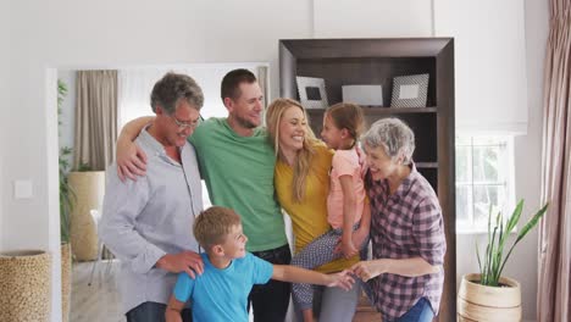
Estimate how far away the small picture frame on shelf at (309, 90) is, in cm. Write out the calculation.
Edges: (311, 77), (311, 109)
Real size ~ 21.2 cm
Size in the image = 109 - 77 = 32 px
Focal length ~ 540 px
Depth = focal length * real size / size in the image = 540 * 21.2 / 32 = 357.8 cm
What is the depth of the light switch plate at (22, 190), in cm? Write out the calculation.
Edges: (23, 179), (23, 199)
Real size ~ 13.4 cm
Size in the image = 199 - 179 = 20 px
Depth = focal length * real size / size in the image = 540 * 13.4 / 20 = 361.8 cm
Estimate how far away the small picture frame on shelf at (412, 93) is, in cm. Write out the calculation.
Edges: (391, 91), (428, 91)
Real size ~ 24.3 cm
Size in the image = 428 - 391 = 37 px
Depth = focal length * real size / size in the image = 540 * 24.3 / 37 = 354.6 cm
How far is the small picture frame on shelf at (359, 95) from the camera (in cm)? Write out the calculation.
Edges: (341, 95), (382, 95)
Real size ~ 27.4 cm
Size in the image = 382 - 341 = 41 px
Depth = focal length * real size / size in the image = 540 * 27.4 / 41 = 360.9 cm
